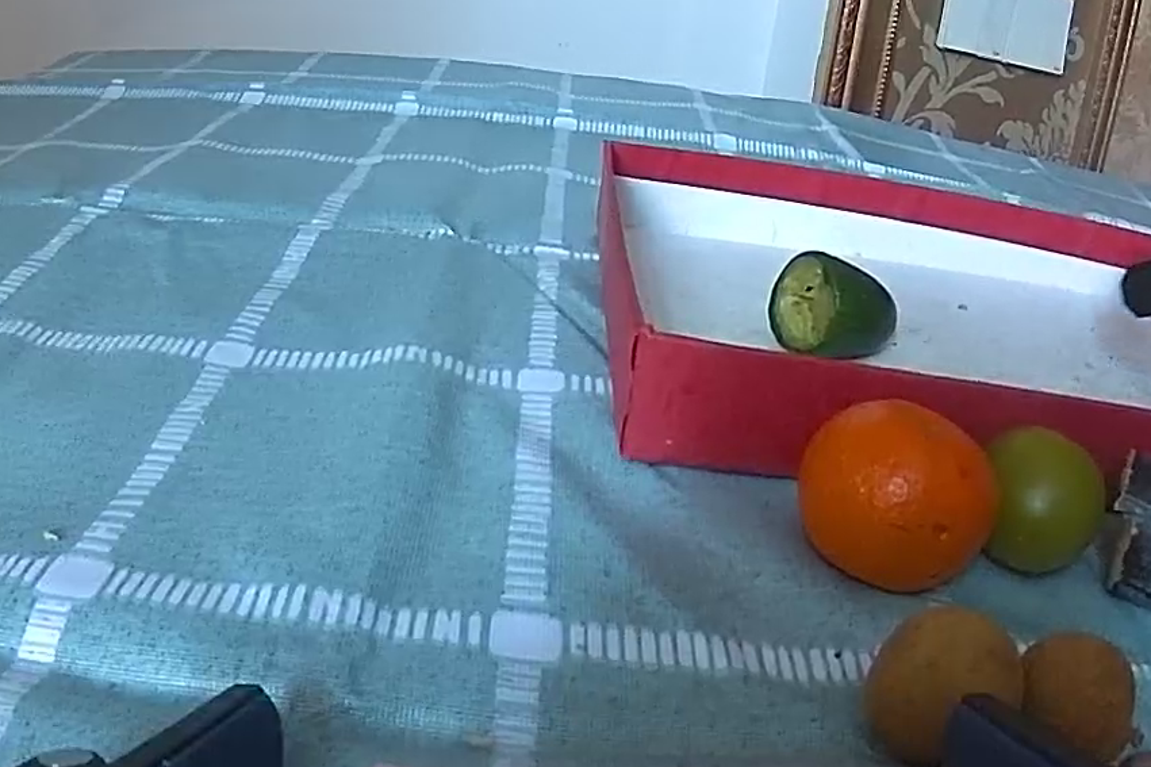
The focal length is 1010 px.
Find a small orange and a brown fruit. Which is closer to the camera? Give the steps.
Small orange: pixel (894, 487), depth ≈ 19.6 cm
Brown fruit: pixel (939, 659), depth ≈ 15.9 cm
Compare the depths: 15.9 < 19.6
Closer to the camera: brown fruit
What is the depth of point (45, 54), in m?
0.743
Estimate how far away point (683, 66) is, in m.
0.936
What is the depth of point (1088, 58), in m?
0.972
